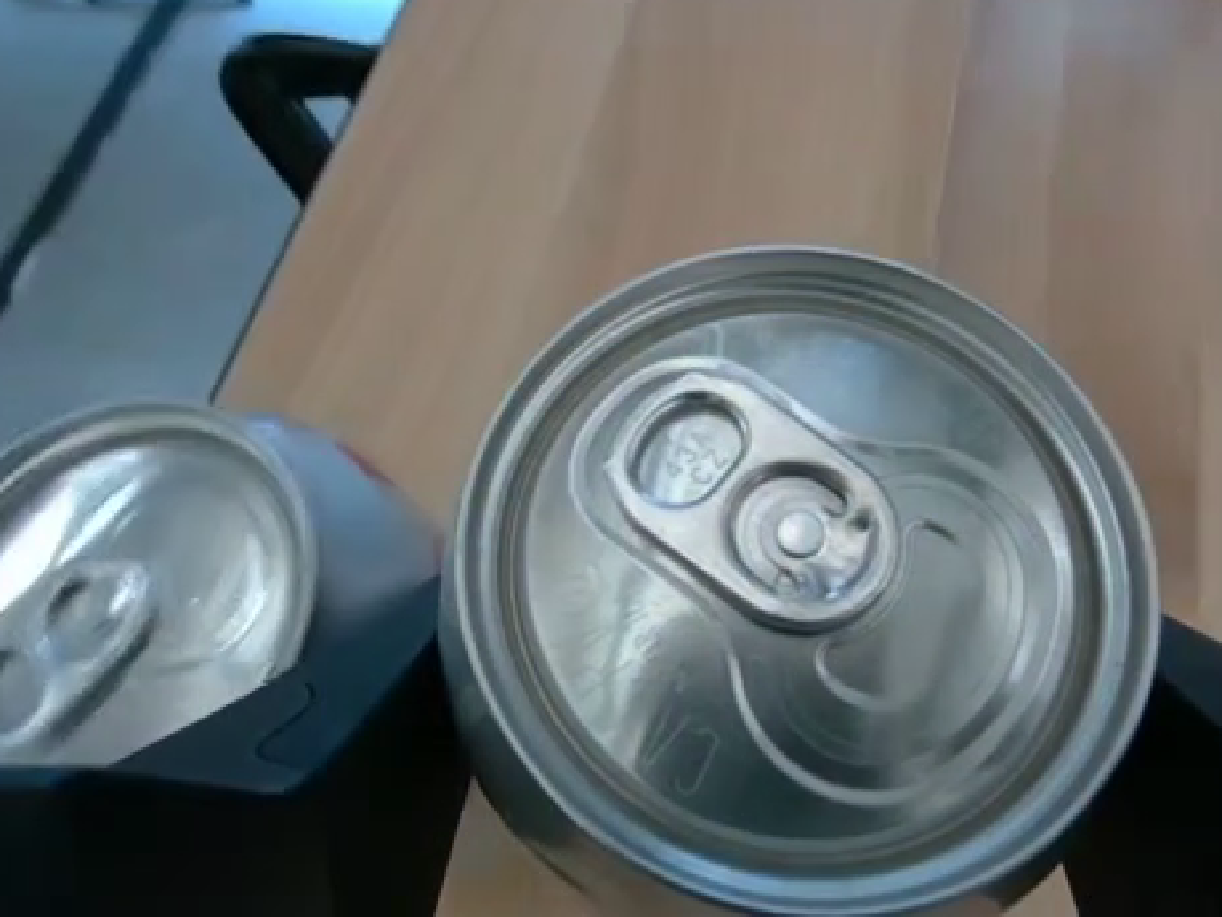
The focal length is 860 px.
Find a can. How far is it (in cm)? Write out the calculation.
Position in the image: (803, 610)
Endpoints: (447, 580), (1154, 580)
Span in the image = 1154 - 447 = 707 px
Physical span ~ 5.6 cm
Depth = focal length * physical span / span in the image = 860 * 5.6 / 707 = 6.8 cm
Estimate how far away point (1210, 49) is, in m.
0.313
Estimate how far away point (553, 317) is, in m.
0.256
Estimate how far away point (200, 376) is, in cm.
128.3
